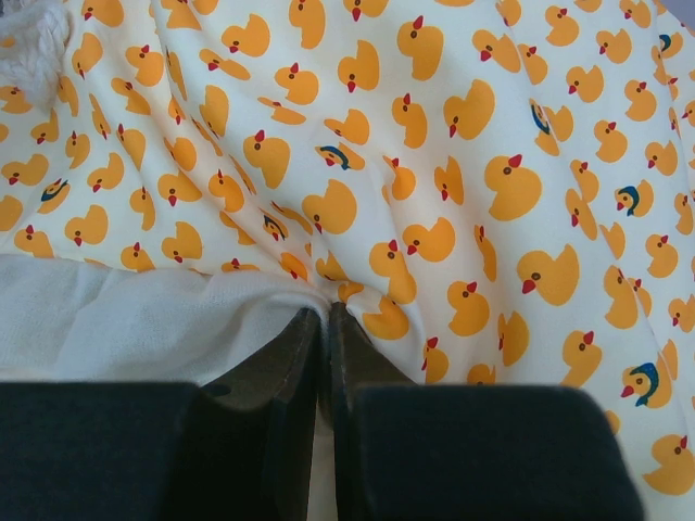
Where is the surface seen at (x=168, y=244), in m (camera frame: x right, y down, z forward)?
(-0.063, -0.005, 0.150)

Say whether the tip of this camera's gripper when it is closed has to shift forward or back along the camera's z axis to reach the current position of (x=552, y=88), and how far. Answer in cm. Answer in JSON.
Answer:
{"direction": "forward", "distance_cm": 2.0}

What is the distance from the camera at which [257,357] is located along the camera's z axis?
9.3 centimetres

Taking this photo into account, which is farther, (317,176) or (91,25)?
(91,25)

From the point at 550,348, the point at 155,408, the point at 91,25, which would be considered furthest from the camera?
the point at 91,25

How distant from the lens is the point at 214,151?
0.501 ft

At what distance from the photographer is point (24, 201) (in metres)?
0.162

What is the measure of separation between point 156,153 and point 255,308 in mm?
68

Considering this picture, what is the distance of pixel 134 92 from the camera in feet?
0.519

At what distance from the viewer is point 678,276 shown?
0.164 metres

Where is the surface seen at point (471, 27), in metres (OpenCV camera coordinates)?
(0.042, -0.077, 0.140)

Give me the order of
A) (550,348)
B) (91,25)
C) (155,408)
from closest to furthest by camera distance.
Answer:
(155,408) → (550,348) → (91,25)

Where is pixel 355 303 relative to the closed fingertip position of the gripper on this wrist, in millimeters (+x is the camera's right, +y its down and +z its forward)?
(10, -5, -19)

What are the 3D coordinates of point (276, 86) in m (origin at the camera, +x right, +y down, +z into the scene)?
(-0.024, -0.061, 0.150)

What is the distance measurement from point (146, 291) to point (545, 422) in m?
0.137

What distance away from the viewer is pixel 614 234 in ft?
0.537

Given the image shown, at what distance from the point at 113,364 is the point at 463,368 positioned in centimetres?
11.5

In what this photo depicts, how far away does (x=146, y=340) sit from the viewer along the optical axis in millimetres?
135

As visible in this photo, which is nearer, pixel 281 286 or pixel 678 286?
pixel 281 286

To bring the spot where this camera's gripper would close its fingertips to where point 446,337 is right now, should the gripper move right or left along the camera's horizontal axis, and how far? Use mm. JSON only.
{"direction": "right", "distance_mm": 41}

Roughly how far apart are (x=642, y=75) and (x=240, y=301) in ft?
0.601

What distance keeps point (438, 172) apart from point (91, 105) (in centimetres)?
13.4

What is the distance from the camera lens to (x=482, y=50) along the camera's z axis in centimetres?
13.8

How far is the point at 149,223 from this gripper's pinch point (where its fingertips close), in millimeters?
73

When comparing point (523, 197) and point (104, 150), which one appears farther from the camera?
point (104, 150)

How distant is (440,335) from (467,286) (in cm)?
1.9

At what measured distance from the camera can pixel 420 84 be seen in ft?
0.483
